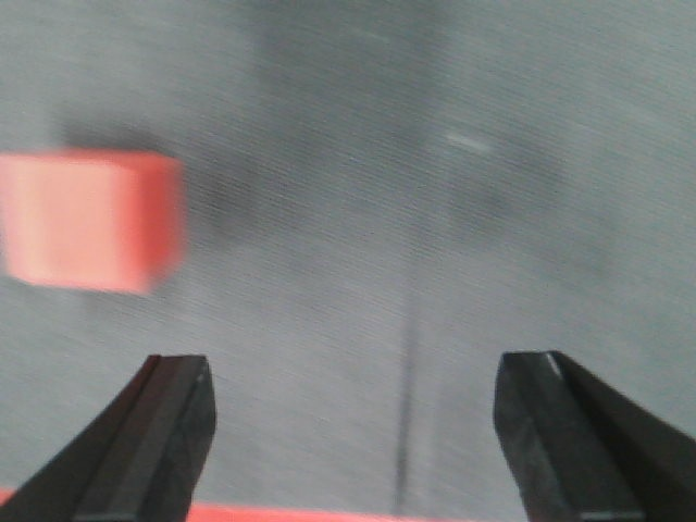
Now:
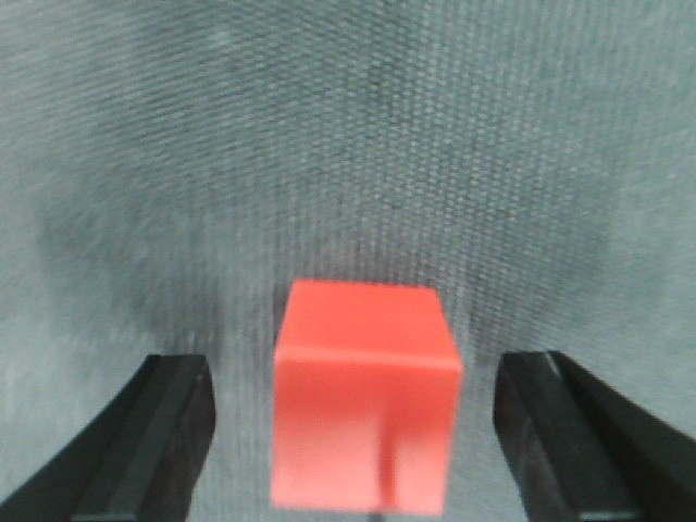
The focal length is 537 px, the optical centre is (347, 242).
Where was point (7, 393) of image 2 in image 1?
out of view
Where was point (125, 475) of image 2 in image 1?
on the gripper
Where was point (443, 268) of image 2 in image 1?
[168, 140]
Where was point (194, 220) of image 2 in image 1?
out of view
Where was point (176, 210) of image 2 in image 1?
out of view
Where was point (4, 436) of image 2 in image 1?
out of view
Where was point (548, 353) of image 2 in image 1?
on the gripper
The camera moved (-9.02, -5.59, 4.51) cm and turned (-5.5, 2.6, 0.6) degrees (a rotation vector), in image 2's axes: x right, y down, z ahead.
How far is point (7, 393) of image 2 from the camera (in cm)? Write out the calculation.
Same point in image 1: out of view, so can't triangulate
Depth by eye ≈ 13.8 cm
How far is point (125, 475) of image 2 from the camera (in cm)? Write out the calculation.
Same point in image 1: it moves with the camera, so can't triangulate
Depth by eye ≈ 8.1 cm
